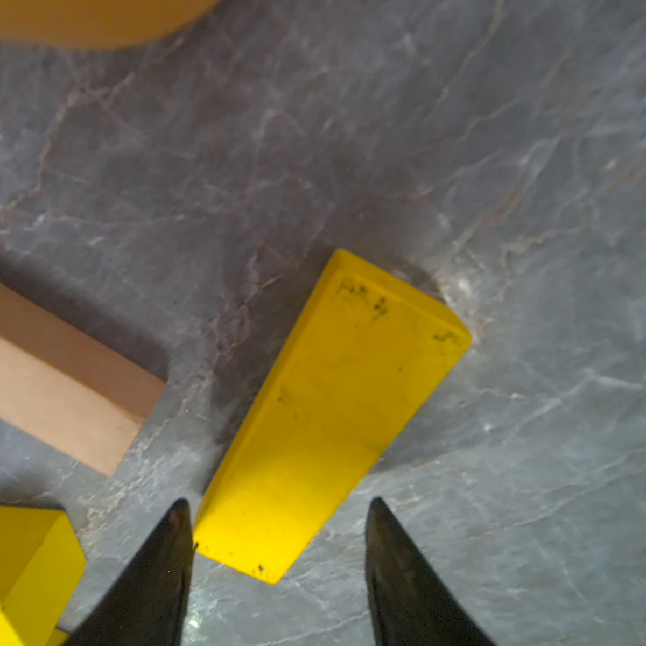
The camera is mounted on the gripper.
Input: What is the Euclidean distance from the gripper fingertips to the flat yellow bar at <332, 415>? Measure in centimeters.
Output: about 3.5 cm
